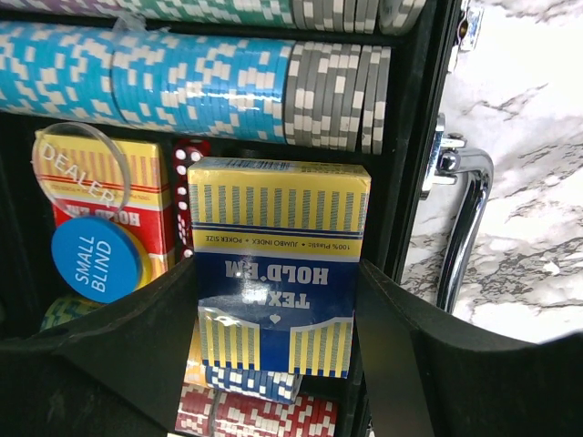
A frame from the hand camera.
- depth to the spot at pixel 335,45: 0.128 metres
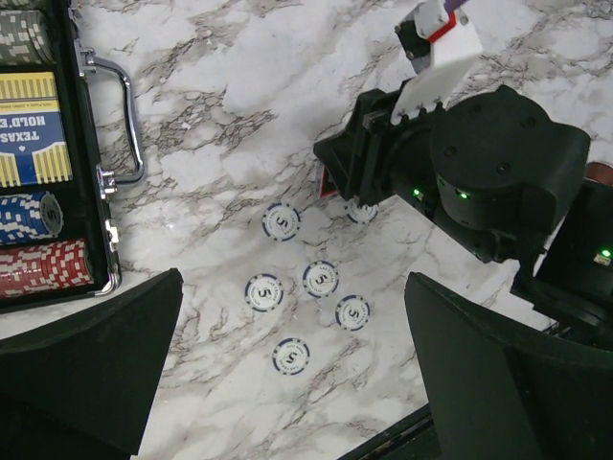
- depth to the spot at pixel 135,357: 0.111 metres
